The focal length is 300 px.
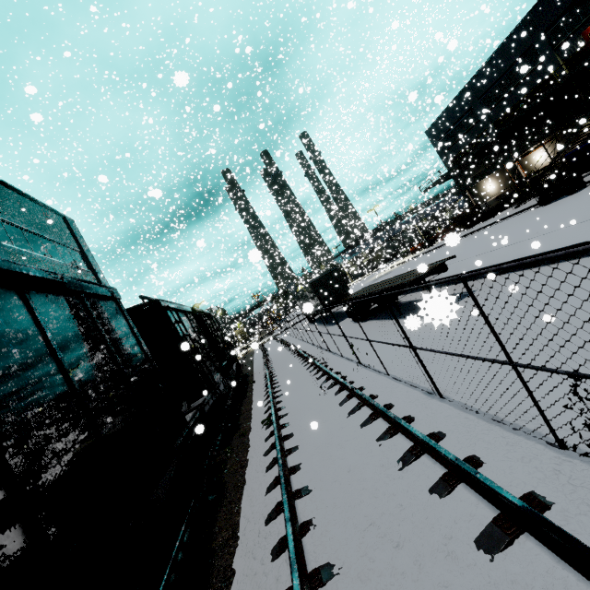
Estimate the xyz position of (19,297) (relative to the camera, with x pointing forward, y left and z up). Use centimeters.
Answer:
(376, 351, -3)

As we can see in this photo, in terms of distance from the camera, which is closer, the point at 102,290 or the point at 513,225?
the point at 102,290

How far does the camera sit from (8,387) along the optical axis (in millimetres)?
2941

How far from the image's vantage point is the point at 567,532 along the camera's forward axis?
2.11m

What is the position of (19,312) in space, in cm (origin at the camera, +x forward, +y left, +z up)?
(362, 338, -21)

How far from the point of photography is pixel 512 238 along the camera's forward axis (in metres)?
16.5

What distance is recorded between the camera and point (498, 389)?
456 centimetres

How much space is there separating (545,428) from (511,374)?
150 centimetres

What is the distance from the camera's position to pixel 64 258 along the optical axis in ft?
55.4

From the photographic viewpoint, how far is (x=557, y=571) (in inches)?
83.1

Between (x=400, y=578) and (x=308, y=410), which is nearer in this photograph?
(x=400, y=578)

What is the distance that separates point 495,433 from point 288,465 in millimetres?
3604

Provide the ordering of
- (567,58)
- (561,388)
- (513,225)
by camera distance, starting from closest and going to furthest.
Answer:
(561,388) < (513,225) < (567,58)

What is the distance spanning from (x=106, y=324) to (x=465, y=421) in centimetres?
618

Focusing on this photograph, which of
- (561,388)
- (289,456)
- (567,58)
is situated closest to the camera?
(561,388)

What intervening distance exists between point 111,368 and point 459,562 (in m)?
5.13

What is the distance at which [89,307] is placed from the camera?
5.16 metres

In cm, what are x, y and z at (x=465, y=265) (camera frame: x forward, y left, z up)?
(1498, -864, 152)

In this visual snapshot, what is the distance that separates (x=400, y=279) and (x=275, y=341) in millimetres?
22099

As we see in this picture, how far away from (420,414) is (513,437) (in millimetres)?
1482

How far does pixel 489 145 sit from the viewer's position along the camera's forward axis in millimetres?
35656

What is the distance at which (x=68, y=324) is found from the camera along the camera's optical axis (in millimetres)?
4406

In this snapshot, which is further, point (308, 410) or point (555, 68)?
point (555, 68)
